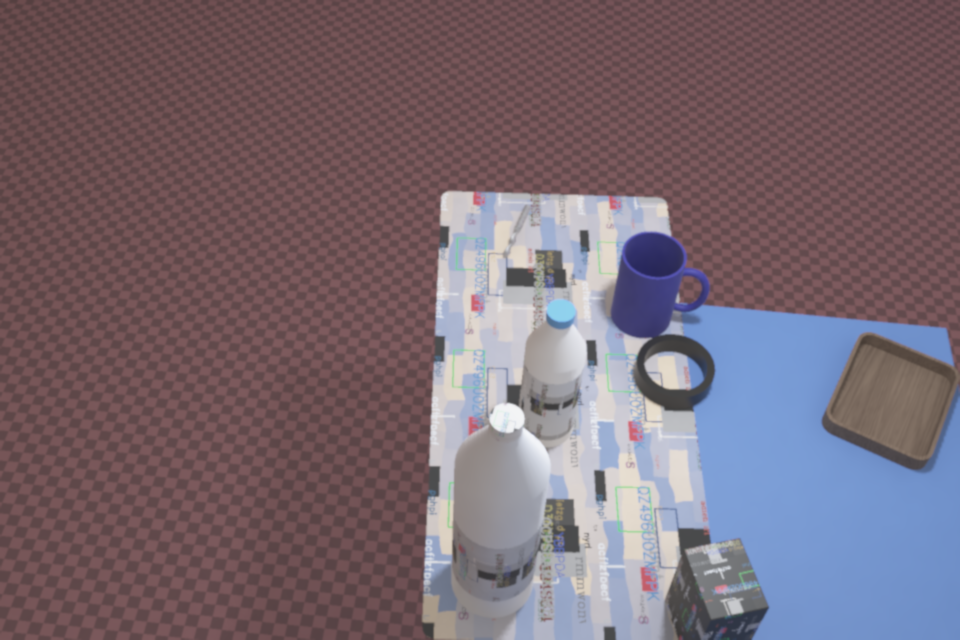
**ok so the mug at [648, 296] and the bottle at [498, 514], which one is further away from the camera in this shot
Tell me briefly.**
The mug sits farther back.

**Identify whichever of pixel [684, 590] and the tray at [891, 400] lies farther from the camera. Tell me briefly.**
Probably the tray at [891, 400].

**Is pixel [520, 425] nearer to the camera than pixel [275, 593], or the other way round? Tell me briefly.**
Pixel [520, 425] sits closer.

